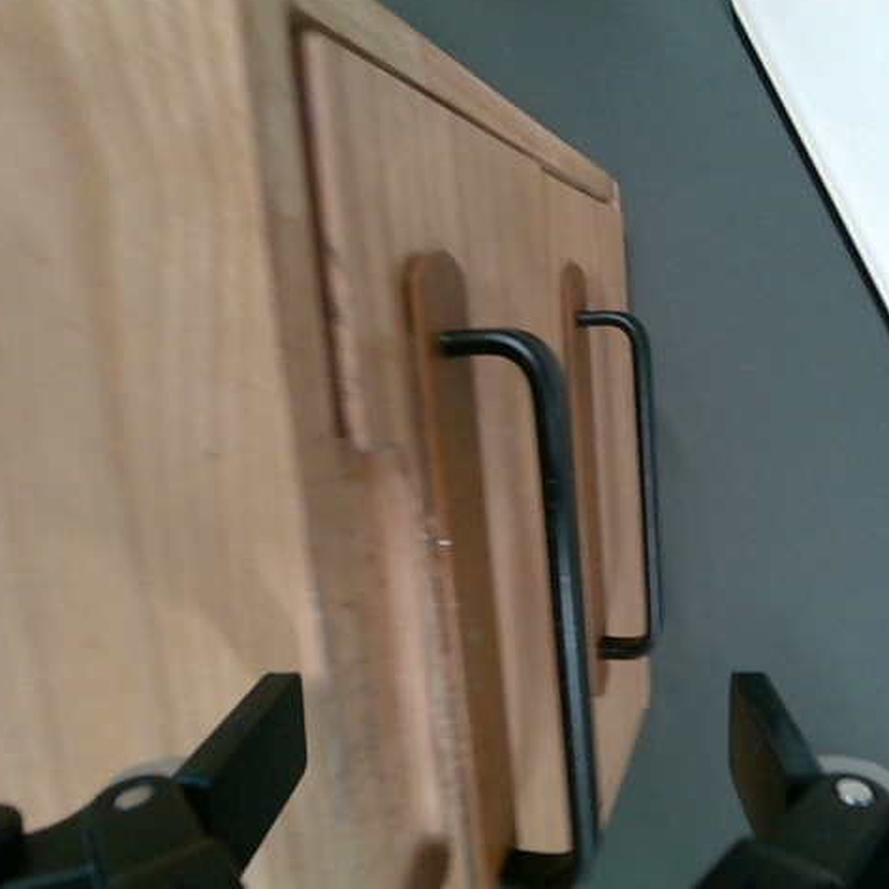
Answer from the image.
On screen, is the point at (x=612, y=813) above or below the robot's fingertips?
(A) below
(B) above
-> A
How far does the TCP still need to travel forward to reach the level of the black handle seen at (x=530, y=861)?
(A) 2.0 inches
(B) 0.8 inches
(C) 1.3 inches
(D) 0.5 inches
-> A
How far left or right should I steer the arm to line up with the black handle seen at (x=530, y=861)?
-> 0.1 inches to the right
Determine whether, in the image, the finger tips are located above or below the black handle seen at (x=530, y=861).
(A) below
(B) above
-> B
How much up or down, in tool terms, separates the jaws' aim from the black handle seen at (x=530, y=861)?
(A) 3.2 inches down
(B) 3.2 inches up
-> A
